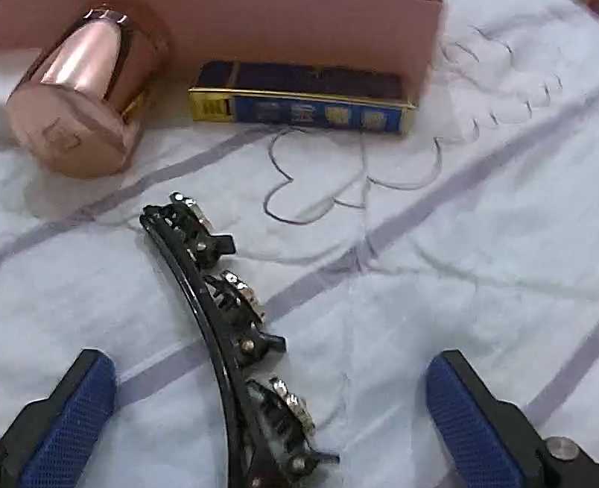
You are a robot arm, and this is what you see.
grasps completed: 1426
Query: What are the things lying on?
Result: They are lying on a pale, patterned cloth.
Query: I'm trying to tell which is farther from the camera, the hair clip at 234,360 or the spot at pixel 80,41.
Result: spot at pixel 80,41
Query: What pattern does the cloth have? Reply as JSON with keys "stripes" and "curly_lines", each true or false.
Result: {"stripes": true, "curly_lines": true}
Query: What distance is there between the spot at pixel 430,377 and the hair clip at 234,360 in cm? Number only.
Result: 4.8
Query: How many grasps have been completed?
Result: 1426 grasps have been completed.
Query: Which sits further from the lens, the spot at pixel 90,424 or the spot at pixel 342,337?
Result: spot at pixel 342,337
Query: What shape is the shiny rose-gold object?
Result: Roughly cylindrical
